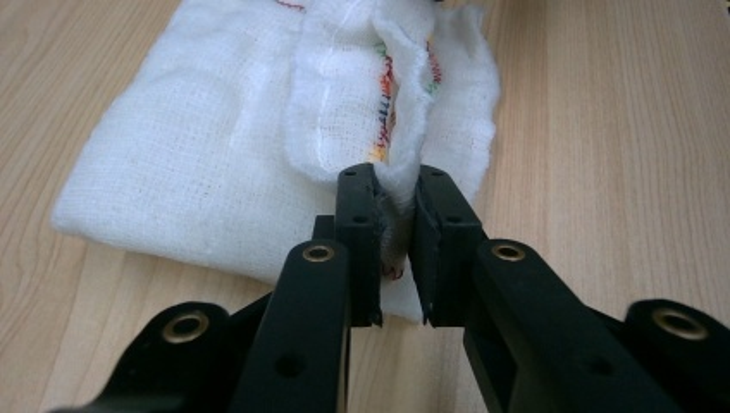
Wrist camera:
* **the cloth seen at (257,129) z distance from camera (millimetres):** 113
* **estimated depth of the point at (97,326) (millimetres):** 129
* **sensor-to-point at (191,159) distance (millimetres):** 117
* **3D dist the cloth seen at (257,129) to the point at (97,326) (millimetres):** 90
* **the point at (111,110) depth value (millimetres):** 125
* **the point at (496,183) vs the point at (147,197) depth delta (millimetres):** 31
